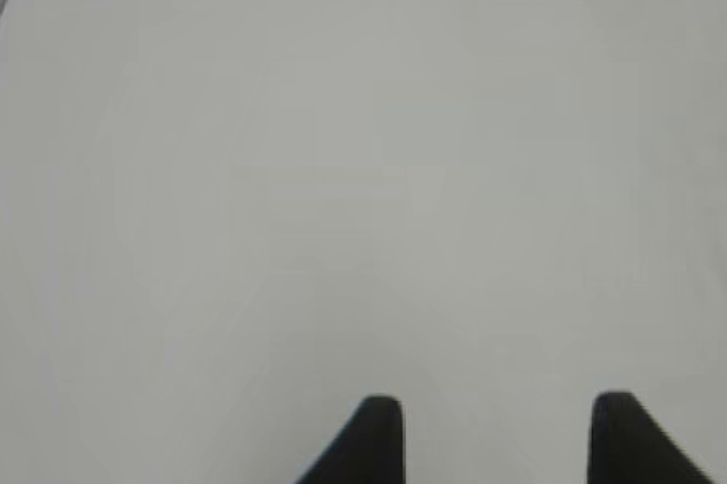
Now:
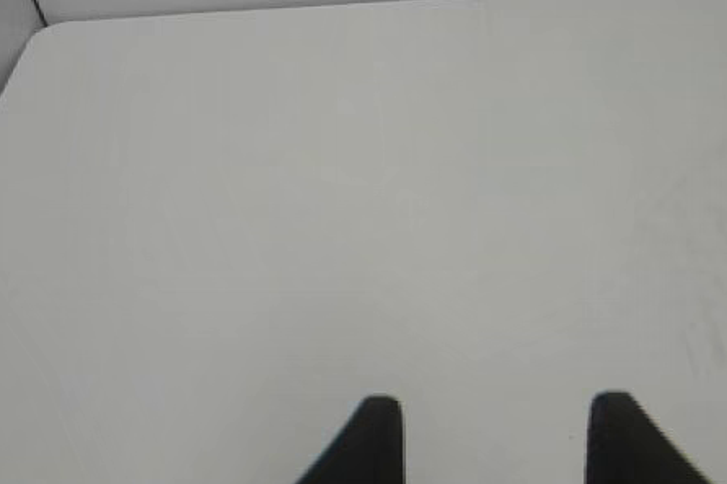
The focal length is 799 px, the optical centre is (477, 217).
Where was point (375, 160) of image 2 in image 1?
[375, 100]
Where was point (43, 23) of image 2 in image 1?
out of view
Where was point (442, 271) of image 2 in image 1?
[448, 210]
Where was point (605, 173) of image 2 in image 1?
[608, 104]
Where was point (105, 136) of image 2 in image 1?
[99, 85]
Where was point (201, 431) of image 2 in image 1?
[219, 378]
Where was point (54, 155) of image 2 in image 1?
[49, 107]
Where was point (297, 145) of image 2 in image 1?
[294, 88]
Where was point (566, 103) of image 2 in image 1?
[566, 32]
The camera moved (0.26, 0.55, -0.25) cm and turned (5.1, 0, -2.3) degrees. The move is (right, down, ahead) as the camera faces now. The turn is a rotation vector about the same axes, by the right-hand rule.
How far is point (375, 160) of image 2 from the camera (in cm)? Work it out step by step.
Same point in image 1: (375, 100)
Lens distortion: small
Corrected for the turn = (375, 100) rotated by (-5.1, 0, 2.3) degrees = (379, 168)
Parallax in y = 168 - 160 = 8 px, too small to triangulate
Estimated depth ≈ 56.3 cm
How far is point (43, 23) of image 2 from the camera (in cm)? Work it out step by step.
Same point in image 1: out of view, so can't triangulate
Estimated depth ≈ 70.1 cm
